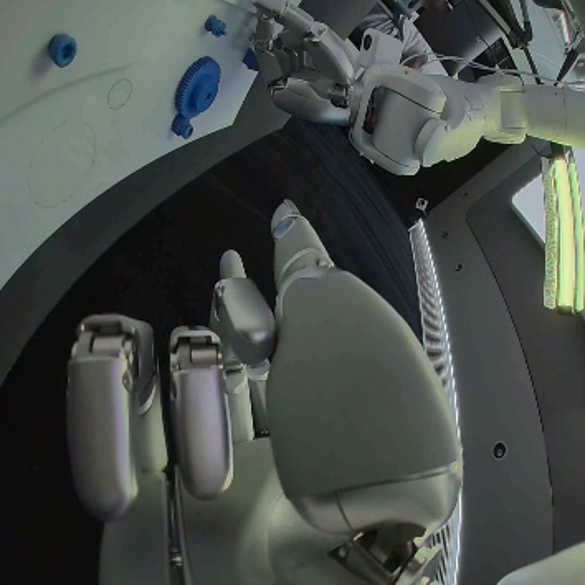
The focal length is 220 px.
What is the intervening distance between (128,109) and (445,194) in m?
3.170

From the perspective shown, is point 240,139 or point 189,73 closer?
point 189,73

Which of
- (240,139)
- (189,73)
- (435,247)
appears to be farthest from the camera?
(435,247)

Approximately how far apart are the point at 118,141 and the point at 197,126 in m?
0.141

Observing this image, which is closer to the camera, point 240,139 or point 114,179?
point 114,179

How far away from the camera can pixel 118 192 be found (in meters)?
0.212

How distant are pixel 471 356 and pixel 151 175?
6.234 ft

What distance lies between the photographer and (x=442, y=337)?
1586mm

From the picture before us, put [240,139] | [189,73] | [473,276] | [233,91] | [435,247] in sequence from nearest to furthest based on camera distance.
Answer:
[189,73], [233,91], [240,139], [473,276], [435,247]

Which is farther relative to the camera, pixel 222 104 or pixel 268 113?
pixel 268 113

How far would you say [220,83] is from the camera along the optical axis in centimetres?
23.7

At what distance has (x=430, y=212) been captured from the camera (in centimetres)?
249.6

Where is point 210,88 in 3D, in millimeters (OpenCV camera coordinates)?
(-88, -180, 196)

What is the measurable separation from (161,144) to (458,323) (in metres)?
2.028

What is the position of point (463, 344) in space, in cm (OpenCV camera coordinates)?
(131.2, 30.3, 139.6)

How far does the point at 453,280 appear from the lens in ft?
5.805

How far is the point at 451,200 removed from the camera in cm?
229.1

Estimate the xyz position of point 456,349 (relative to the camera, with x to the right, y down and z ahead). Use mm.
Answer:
(1271, 337, 1425)

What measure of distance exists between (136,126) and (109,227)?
0.130 m

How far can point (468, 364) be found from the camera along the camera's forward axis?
128.7cm

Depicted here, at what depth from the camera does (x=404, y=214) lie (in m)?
2.515

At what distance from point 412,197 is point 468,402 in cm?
199.9

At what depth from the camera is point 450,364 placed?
1407 millimetres
